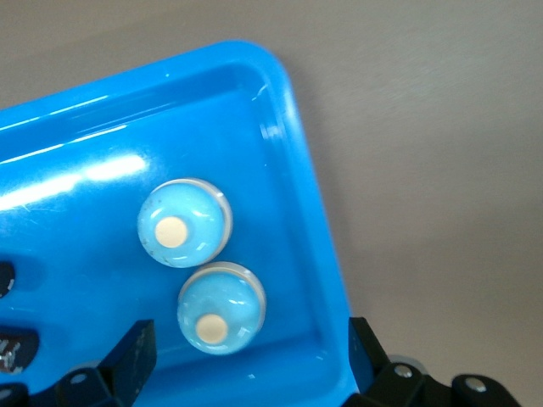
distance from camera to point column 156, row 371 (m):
0.26
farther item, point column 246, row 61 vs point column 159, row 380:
point column 159, row 380
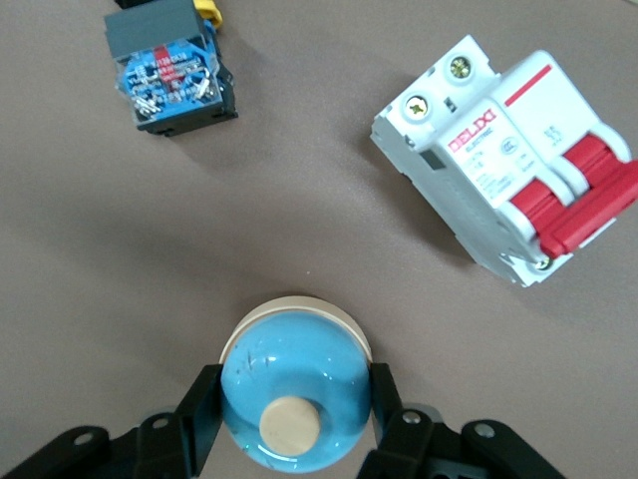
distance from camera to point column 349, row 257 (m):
0.17
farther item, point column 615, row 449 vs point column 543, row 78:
point column 615, row 449
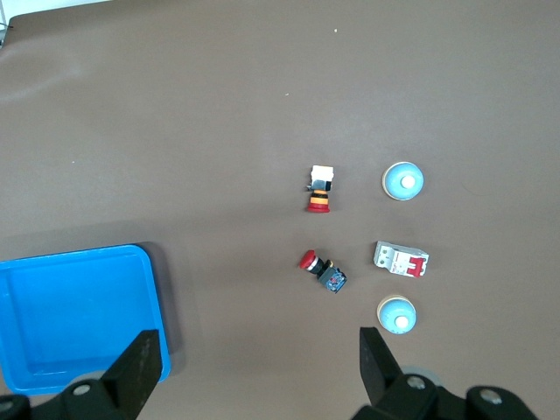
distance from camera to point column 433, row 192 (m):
0.57
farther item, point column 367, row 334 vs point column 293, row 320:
point column 293, row 320
